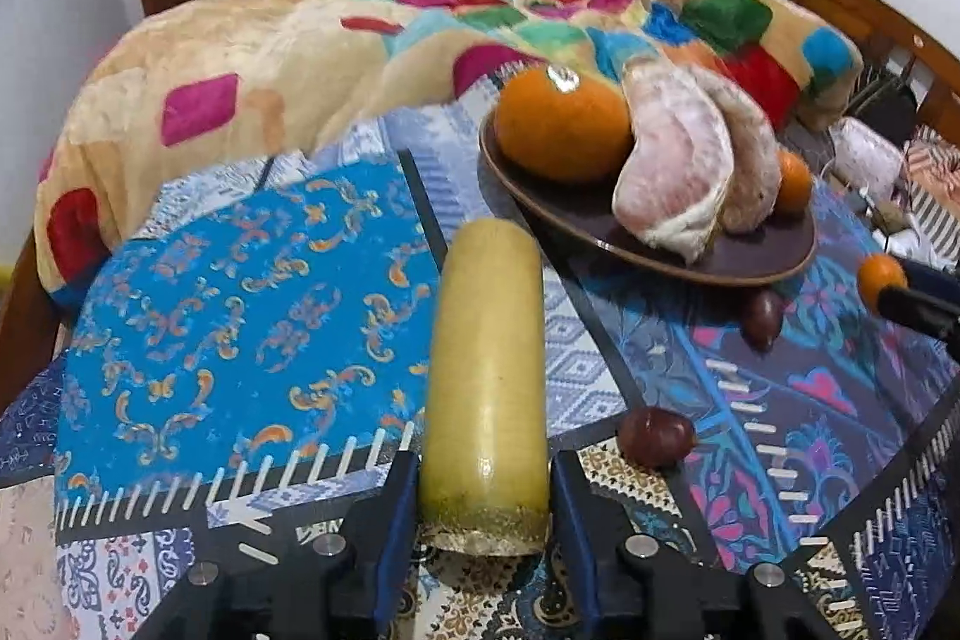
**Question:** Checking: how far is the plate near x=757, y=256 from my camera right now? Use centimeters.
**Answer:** The plate near x=757, y=256 sits about 17.9 centimeters away.

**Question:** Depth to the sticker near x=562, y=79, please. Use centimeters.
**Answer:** About 15.6 centimeters.

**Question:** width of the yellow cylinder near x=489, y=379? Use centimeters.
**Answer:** roughly 3.4 centimeters

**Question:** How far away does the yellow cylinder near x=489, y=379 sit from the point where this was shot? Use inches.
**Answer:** Approximately 4.7 inches.

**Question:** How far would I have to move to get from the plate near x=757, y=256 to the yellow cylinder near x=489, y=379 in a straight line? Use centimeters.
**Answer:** roughly 15.4 centimeters

